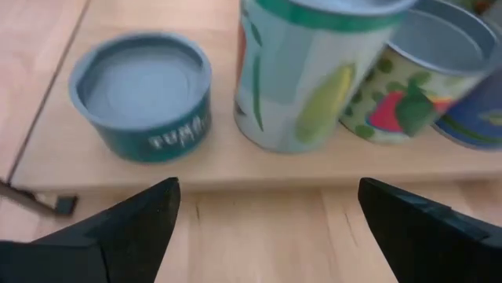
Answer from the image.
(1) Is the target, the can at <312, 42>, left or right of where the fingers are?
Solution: right
